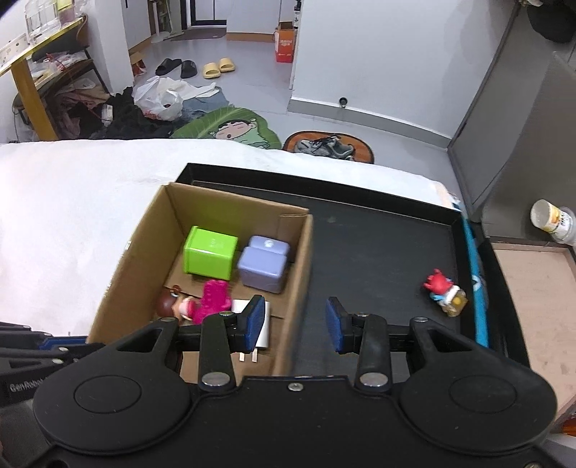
the depth at the spot at pixel (274, 407)? -> Approximately 2 inches.
depth of the spot at pixel (440, 131) relative to the spot at pixel (365, 304), how much more -> Approximately 38 inches.
i need the depth for the spot at pixel (140, 262) -> Approximately 9 inches.
the camera and the spot at pixel (296, 62) more than 98 inches apart? -> No.
